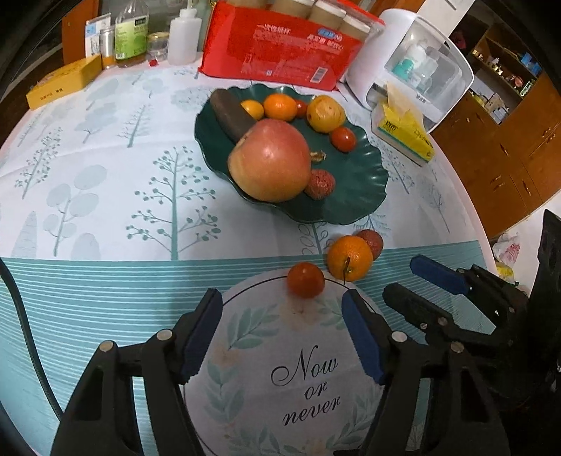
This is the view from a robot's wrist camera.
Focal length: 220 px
From the camera's viewpoint, the closer of the spot at pixel column 197, row 71 and the spot at pixel column 293, row 111 is the spot at pixel column 293, row 111.
From the look of it, the spot at pixel column 265, row 337 is fifteen centimetres from the camera.
Measured point to point, the spot at pixel column 197, row 71 and the spot at pixel column 229, row 239 are thirty-five centimetres apart.
Comparing the spot at pixel column 229, row 239 with the spot at pixel column 281, row 114, the object at greater depth is the spot at pixel column 281, row 114.
